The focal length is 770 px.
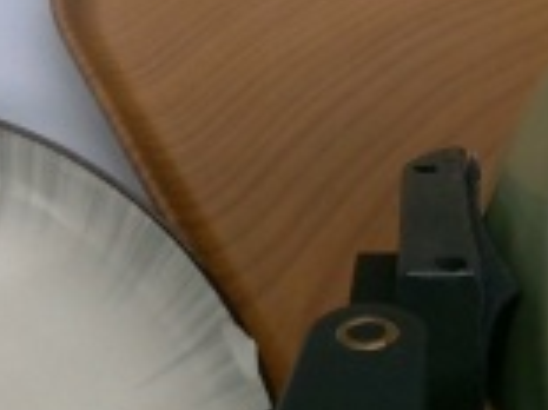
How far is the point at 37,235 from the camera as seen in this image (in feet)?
0.577

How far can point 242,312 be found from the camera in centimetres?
18.4

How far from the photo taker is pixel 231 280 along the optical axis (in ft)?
0.609

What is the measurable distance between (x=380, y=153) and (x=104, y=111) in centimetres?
6.7

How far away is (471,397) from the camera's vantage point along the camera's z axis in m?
0.073

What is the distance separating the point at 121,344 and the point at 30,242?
0.097ft

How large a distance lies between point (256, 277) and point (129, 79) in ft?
0.190

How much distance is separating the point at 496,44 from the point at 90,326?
12.6cm

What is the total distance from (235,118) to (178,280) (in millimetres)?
49

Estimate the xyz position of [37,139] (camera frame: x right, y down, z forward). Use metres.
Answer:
(-0.046, -0.013, 0.164)

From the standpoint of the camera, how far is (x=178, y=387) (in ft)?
0.561

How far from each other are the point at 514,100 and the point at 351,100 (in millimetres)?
45

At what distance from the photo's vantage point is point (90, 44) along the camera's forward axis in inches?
7.71

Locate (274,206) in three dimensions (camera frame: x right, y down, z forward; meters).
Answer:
(0.001, 0.000, 0.191)

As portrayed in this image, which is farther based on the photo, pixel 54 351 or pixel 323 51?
pixel 323 51

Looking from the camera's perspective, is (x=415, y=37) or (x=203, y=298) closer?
(x=203, y=298)

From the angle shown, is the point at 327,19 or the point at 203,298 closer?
the point at 203,298

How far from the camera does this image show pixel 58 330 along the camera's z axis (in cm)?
17.5

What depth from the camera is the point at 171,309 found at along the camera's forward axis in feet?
0.554

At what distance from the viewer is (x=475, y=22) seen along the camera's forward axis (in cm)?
20.5

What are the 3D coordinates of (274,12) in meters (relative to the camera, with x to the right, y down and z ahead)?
(0.001, -0.051, 0.203)
